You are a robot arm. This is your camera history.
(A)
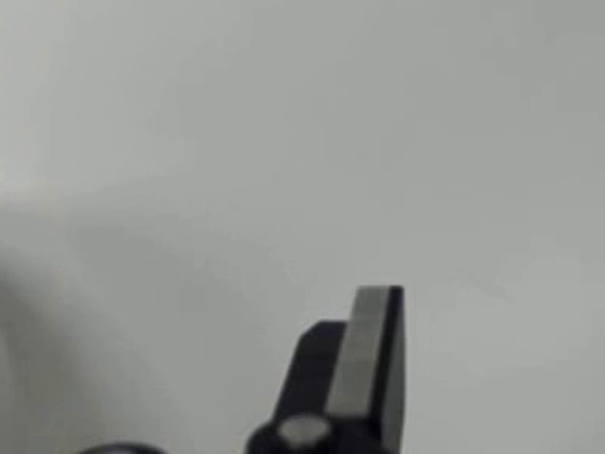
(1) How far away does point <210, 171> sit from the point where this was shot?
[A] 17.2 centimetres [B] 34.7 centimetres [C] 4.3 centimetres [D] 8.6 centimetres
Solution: B
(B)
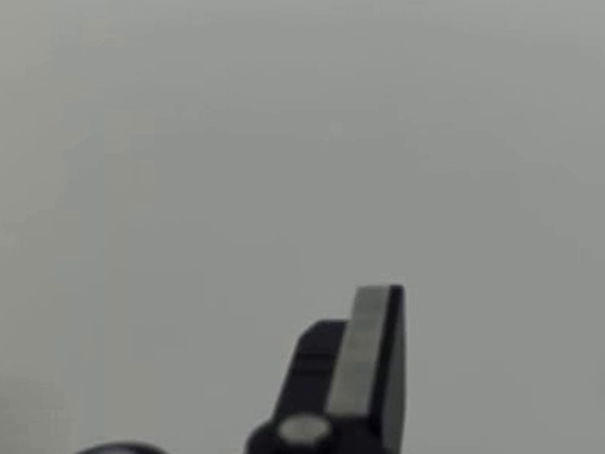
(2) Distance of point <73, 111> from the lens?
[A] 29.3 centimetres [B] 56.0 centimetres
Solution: A
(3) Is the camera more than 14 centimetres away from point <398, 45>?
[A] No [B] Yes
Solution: B
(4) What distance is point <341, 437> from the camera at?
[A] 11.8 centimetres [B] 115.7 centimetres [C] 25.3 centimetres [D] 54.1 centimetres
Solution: A
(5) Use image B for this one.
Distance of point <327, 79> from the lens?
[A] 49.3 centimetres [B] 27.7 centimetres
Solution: B
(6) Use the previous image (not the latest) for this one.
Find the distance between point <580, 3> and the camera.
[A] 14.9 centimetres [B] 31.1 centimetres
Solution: B
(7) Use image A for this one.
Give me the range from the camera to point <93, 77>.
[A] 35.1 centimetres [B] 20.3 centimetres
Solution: A
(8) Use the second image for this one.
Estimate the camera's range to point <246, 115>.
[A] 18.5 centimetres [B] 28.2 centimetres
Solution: B
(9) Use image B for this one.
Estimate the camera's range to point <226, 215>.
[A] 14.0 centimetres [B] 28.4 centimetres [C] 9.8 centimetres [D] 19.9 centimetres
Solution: B
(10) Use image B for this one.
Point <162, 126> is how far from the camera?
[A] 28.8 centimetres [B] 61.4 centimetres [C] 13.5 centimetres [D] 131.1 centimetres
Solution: A
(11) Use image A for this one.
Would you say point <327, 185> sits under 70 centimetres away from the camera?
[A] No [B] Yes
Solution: B
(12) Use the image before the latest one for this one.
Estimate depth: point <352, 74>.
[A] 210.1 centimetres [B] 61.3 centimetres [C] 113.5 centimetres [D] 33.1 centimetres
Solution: D
